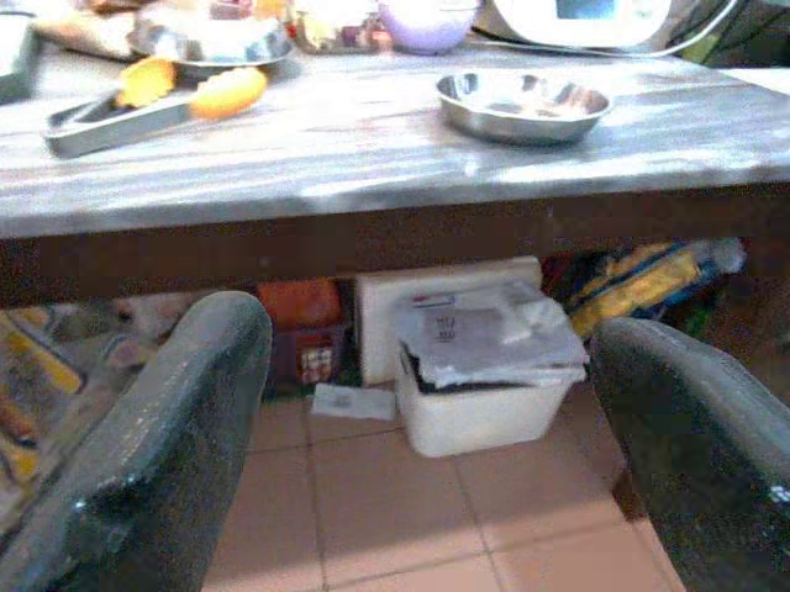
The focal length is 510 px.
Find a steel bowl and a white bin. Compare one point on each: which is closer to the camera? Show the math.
Steel bowl: pixel (204, 42), depth ~ 48.4 cm
White bin: pixel (489, 418), depth ~ 91.3 cm
Depths: 48.4 < 91.3
Answer: steel bowl
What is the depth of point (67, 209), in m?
0.304
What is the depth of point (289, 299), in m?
0.955
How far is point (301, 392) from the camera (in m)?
1.074
